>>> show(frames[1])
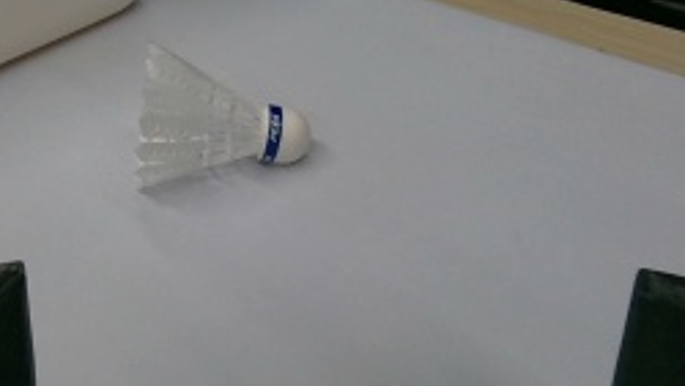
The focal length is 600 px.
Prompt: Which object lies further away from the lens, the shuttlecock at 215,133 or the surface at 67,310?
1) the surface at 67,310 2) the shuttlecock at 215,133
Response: 2) the shuttlecock at 215,133

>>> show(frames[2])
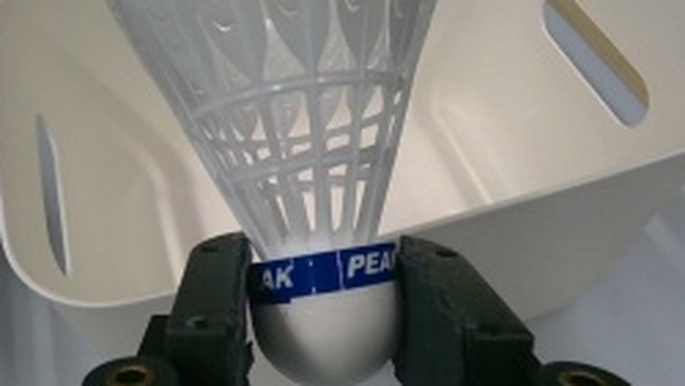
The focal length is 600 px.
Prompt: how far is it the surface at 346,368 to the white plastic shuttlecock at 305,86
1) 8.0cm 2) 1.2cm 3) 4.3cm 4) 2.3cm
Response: 3) 4.3cm

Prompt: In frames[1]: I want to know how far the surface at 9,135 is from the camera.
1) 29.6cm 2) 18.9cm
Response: 1) 29.6cm

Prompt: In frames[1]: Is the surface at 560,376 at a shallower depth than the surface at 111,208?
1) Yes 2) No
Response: 1) Yes

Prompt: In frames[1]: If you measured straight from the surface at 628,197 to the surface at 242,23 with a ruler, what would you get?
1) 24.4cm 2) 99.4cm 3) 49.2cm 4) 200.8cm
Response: 1) 24.4cm

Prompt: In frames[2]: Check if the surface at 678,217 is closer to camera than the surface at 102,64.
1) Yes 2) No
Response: 2) No

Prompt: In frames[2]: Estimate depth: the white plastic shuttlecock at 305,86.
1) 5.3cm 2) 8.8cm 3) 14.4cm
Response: 2) 8.8cm

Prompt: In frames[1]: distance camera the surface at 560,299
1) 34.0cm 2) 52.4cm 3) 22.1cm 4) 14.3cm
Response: 3) 22.1cm

